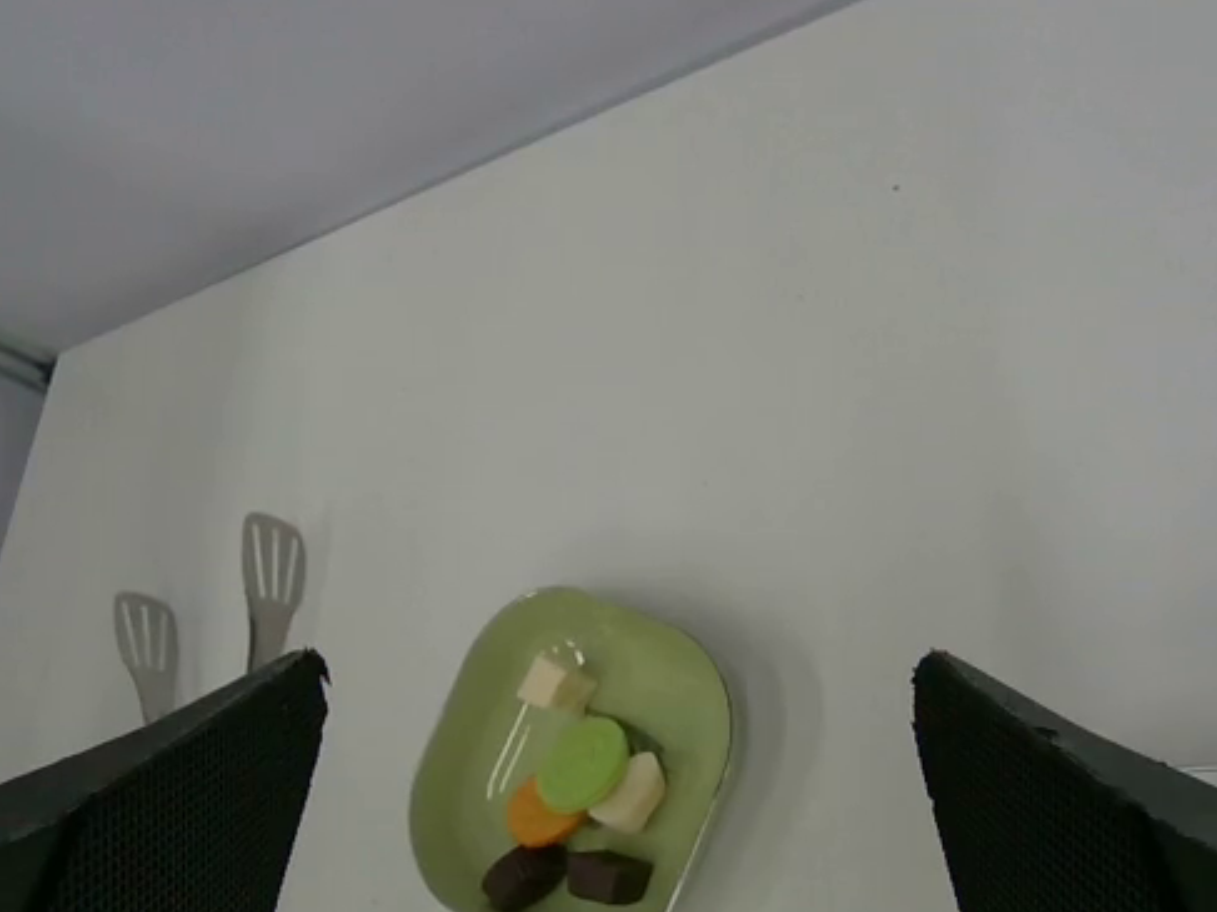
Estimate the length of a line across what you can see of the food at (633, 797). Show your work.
Physical span ≈ 2.9 cm
Endpoints: (610, 826), (658, 768)
Span in pixels = √((658 - 610)² + (826 - 768)²) = 75 px
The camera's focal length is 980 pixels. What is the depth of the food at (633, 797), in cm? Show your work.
Distance from the camera = focal length · physical span / span in pixels = 980 · 2.9 / 75 = 37.9 cm
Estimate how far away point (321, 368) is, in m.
0.65
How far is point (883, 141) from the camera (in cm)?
46.9
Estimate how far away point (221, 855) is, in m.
0.11
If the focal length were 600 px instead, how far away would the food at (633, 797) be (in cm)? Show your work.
Distance from the camera = focal length · physical span / span in pixels = 600 · 2.9 / 75 = 23.2 cm
